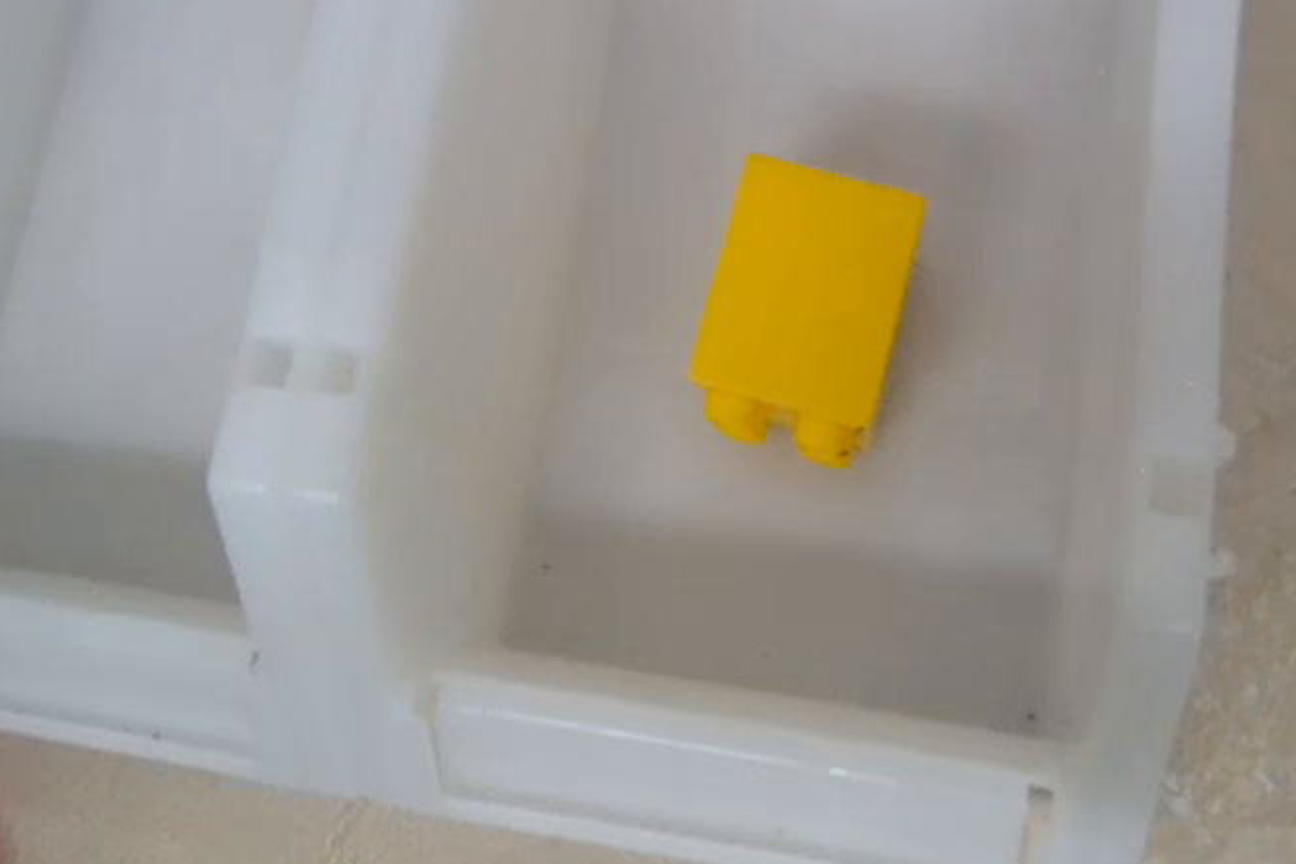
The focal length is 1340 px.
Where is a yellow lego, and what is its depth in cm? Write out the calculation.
Position in the image: (818, 254)
Edges: (775, 424), (837, 174)
Size in pixels = √((837 − 775)² + (424 − 174)²) = 258 px
True size ≈ 4.1 cm
Depth = focal length × true size / size in pixels = 1340 × 4.1 / 258 = 21.3 cm
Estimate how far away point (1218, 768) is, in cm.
23.0
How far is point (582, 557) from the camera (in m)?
0.249
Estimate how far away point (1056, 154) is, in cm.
25.7
